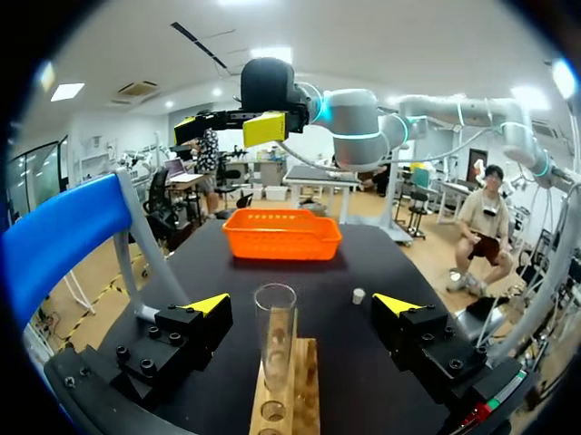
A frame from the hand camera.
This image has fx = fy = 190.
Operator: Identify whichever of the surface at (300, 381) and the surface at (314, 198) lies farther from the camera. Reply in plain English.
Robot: When the surface at (300, 381) and the surface at (314, 198) are compared by camera distance, the farther is the surface at (314, 198).
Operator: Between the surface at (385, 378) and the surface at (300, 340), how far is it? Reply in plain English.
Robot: The real-world distance between the surface at (300, 340) and the surface at (385, 378) is approximately 0.147 metres.
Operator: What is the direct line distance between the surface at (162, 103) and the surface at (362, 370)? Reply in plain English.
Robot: A straight line from the surface at (162, 103) to the surface at (362, 370) would be 5.776 metres long.
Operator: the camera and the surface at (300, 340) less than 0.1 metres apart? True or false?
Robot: false
